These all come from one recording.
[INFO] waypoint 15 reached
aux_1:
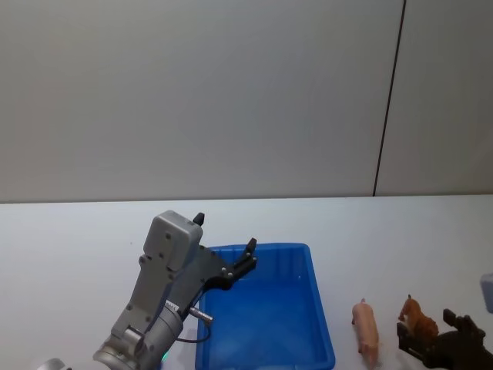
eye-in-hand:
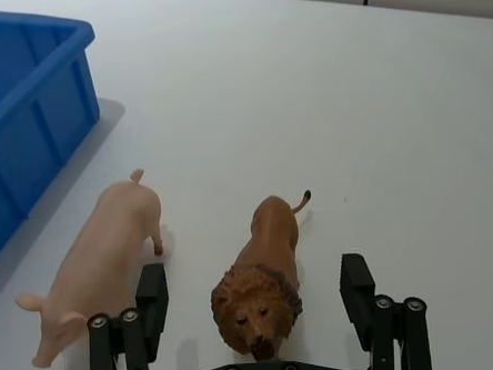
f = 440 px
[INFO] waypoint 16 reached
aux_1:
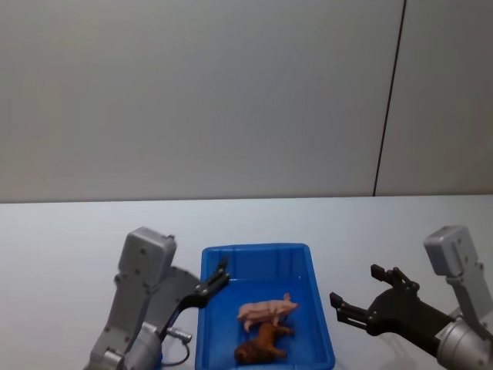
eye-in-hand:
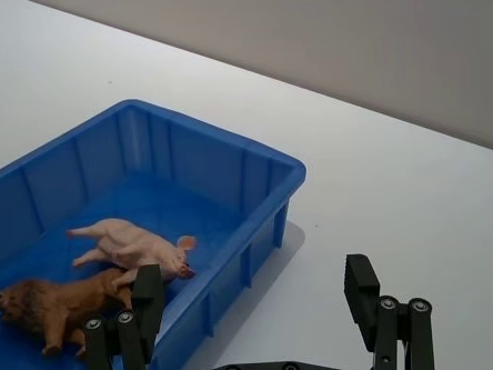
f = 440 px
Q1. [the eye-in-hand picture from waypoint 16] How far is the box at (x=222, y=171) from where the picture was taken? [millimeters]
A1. About 359 millimetres

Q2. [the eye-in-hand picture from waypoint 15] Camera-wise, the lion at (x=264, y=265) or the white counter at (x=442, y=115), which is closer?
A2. The lion

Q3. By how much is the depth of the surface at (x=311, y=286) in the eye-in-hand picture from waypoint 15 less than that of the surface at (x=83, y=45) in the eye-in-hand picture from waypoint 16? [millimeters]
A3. 390 millimetres

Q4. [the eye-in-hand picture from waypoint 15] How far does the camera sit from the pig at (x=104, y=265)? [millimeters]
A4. About 190 millimetres

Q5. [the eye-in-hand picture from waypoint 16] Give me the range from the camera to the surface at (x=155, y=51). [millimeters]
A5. About 612 millimetres

